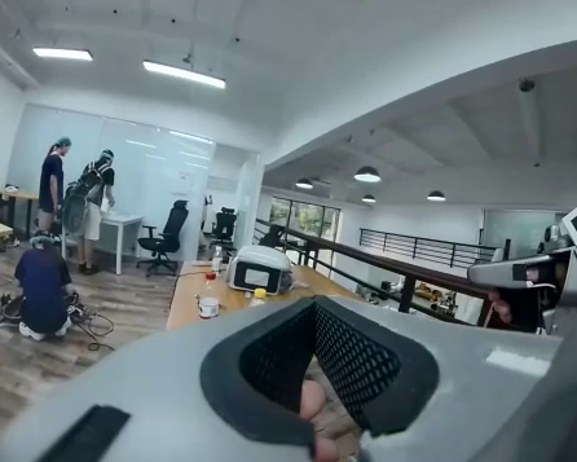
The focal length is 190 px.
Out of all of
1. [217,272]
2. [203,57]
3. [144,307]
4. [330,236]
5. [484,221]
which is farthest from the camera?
[330,236]

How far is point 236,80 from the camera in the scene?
315.0cm

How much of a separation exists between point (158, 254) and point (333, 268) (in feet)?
9.221

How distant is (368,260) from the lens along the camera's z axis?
1380mm

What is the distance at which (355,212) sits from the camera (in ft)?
27.383

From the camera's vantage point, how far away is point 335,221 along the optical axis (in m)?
8.439

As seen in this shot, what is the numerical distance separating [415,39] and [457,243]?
20.210ft

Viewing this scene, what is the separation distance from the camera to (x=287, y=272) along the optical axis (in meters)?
1.101

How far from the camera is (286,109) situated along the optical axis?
334.4 cm

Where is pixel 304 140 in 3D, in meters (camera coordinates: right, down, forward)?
(0.202, -1.227, 2.461)

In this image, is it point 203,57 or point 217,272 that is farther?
point 203,57

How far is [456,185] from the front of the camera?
4609 mm

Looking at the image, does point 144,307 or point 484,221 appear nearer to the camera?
point 144,307

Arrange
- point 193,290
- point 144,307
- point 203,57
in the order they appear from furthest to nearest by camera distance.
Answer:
point 203,57, point 144,307, point 193,290

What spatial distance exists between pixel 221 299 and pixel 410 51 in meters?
2.101

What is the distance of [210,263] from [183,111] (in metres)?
3.338

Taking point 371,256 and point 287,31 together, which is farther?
point 287,31

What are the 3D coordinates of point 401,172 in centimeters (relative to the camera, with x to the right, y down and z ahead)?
(398.6, -198.0, 597.5)

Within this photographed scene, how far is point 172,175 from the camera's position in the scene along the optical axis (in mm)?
3317

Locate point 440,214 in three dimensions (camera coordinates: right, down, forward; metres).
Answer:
(5.079, -0.408, 5.426)

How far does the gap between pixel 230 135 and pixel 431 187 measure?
617.7cm

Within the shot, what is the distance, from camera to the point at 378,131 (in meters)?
3.816

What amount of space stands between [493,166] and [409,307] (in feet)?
19.396
